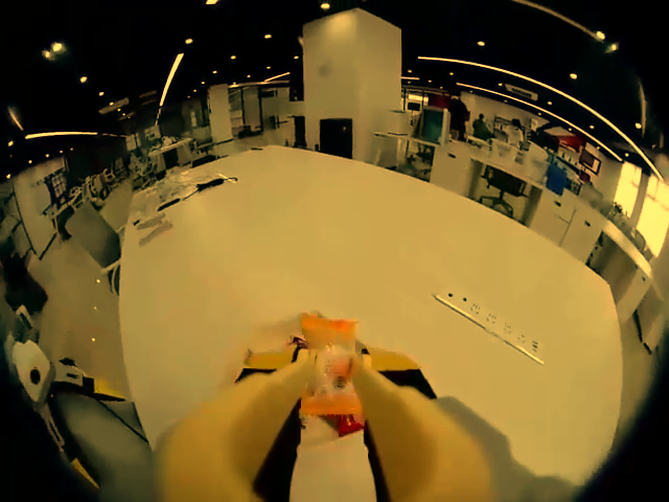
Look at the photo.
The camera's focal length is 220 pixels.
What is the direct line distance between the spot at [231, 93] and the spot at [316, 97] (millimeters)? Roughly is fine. 3812
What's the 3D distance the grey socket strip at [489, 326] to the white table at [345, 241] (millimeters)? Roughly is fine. 380
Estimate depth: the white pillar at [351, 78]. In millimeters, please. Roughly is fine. 2006
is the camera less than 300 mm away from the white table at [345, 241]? no
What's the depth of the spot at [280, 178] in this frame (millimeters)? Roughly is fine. 915
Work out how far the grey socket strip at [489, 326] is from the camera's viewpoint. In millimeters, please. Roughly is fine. 322
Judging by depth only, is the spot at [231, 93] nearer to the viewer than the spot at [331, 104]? no
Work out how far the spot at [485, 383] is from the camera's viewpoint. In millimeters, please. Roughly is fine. 241
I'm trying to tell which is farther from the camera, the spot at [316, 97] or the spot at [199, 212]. spot at [316, 97]
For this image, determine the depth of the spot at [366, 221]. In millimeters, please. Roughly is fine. 607
